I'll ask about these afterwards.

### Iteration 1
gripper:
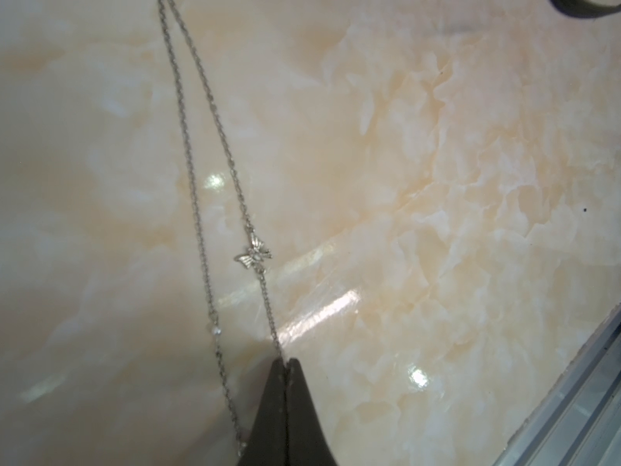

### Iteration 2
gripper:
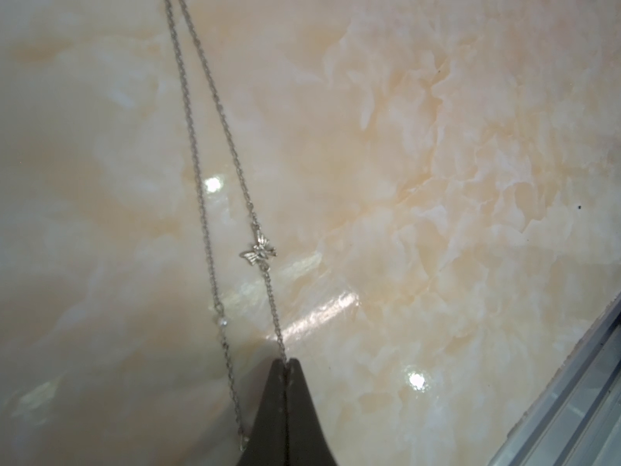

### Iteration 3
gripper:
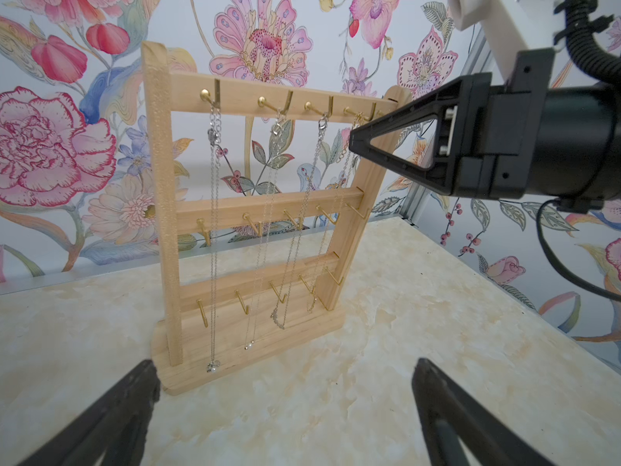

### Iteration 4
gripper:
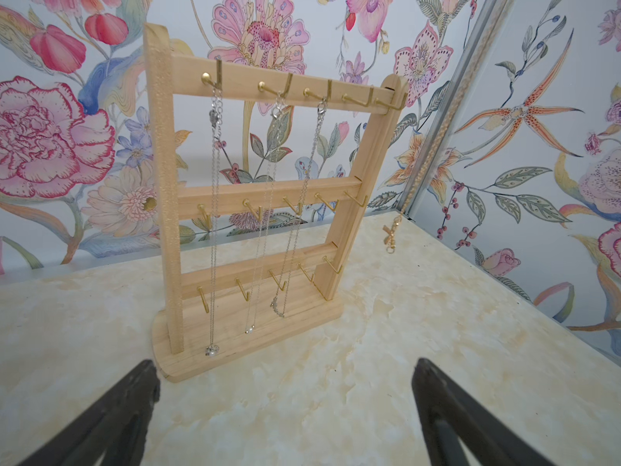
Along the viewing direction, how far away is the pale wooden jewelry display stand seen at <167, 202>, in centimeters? 18.3 cm, roughly.
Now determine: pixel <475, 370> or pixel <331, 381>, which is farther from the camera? I think pixel <475, 370>.
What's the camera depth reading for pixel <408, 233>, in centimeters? About 63.9 cm.
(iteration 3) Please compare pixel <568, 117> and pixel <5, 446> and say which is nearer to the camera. It's pixel <568, 117>.
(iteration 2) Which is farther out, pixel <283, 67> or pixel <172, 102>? The farther one is pixel <283, 67>.
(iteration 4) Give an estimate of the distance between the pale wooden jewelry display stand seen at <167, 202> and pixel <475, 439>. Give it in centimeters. Approximately 19.7 cm.
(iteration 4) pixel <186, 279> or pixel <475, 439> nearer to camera Pixel <475, 439> is closer.
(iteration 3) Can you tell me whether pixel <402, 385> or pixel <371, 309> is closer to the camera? Pixel <402, 385>, I think.
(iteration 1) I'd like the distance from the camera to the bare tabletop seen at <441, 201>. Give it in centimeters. The bare tabletop seen at <441, 201> sits about 14.5 cm away.
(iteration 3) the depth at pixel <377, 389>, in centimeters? 32.0 cm from the camera.
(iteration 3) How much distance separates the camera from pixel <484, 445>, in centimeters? Around 6.9 cm.
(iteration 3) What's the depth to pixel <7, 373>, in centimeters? 23.0 cm.
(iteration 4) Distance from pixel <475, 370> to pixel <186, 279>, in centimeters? About 38.2 cm, straight-line.
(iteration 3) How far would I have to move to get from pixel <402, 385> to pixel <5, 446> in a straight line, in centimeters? My estimate is 38.7 cm.
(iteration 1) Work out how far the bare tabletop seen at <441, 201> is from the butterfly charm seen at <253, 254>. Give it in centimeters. That's roughly 10.5 cm.
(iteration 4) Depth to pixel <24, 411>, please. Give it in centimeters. Maybe 20.8 cm.
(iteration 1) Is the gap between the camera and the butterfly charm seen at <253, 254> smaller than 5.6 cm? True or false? False
